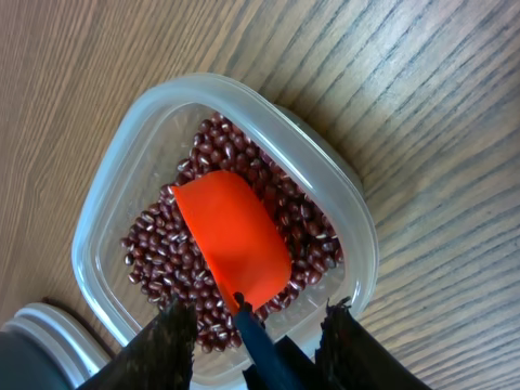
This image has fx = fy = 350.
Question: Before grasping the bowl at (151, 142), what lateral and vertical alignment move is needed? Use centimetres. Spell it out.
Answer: five centimetres left and three centimetres up

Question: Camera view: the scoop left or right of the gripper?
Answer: left

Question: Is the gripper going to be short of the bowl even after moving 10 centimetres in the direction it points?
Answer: no

